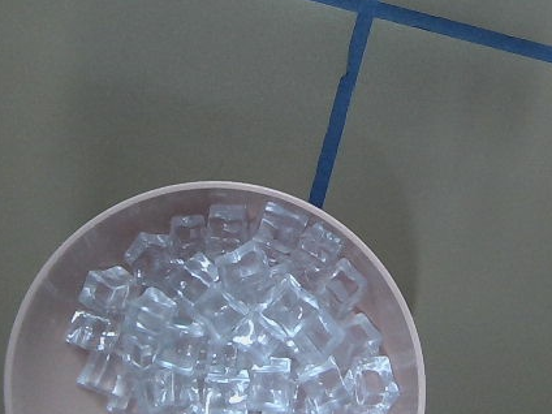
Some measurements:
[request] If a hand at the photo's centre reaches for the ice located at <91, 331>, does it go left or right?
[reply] Left
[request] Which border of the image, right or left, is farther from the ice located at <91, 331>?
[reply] Right
